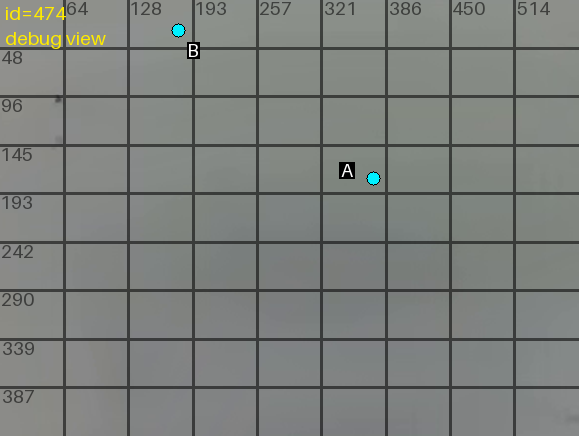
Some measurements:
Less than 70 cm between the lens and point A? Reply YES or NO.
YES
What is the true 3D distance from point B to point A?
about 11.7 cm
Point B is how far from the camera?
about 55.3 cm
